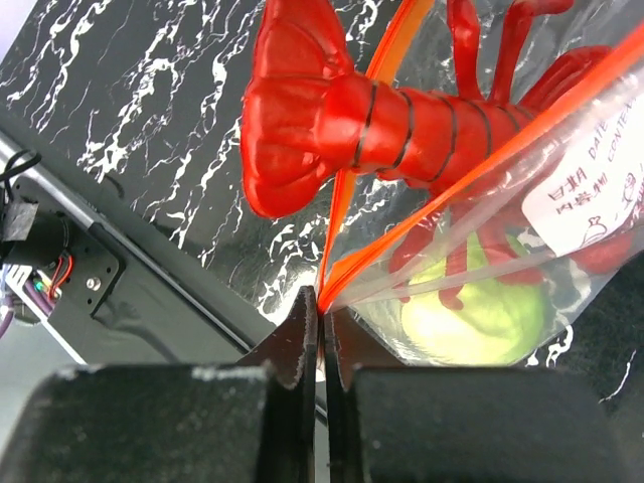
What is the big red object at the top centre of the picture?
A toy lobster.
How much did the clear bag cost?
I can't tell its price from the photo.
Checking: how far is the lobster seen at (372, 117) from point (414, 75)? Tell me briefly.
Straight line: 23.2 cm.
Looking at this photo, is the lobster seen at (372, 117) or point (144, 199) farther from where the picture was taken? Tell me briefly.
Point (144, 199), I'd say.
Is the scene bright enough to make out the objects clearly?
Yes, it's well lit.
